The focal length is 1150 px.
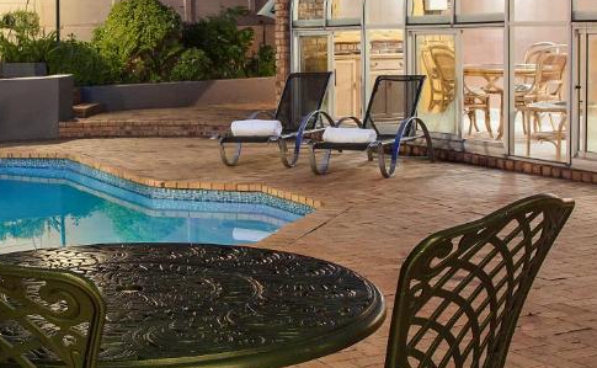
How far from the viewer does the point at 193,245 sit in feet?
11.8

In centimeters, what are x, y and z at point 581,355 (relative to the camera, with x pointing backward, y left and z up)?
(-518, -122, -74)

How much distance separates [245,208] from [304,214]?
71 cm

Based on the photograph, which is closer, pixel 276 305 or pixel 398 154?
pixel 276 305

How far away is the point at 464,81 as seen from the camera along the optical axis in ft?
39.6

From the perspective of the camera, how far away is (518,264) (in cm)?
261

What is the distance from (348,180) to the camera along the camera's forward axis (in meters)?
10.7

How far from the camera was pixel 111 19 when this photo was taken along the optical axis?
17.5 metres

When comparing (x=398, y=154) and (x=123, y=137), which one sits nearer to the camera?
(x=398, y=154)

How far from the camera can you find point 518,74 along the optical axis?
1132cm

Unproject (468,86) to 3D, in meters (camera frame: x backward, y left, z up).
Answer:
(-12.10, -1.74, 1.01)

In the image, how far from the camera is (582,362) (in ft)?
16.6

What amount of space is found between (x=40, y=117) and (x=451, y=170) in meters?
5.82

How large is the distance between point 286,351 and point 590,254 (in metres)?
5.26

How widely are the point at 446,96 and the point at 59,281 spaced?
10.7 meters

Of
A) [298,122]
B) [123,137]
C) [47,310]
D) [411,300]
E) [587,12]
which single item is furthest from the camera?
[123,137]

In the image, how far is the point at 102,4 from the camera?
17.9 meters

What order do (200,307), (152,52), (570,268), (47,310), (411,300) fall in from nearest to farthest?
(47,310)
(411,300)
(200,307)
(570,268)
(152,52)

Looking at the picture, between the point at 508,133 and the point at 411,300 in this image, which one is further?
the point at 508,133

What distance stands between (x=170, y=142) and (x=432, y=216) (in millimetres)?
5965

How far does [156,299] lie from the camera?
9.29 feet

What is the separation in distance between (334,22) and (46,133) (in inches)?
157

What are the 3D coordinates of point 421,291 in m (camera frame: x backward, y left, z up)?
(-2.33, -0.24, -0.21)
